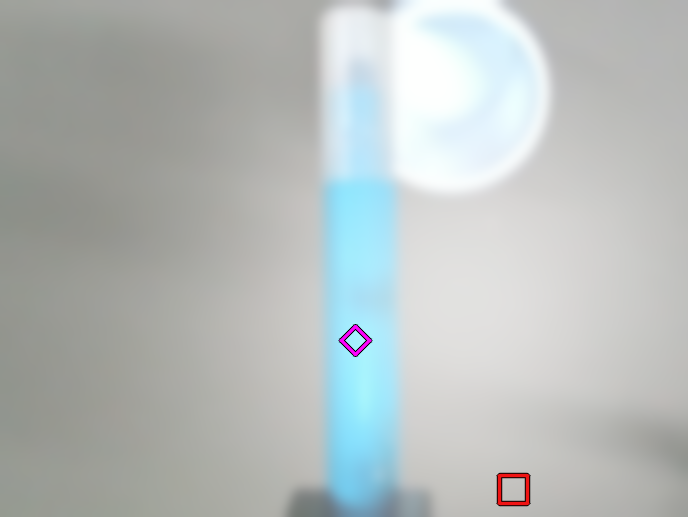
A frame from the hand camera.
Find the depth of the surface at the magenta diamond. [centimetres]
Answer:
Roughly 15.0 cm from the viewpoint.
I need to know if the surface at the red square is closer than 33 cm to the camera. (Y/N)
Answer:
N.
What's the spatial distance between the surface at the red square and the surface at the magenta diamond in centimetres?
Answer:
Around 46.9 cm, point to point.
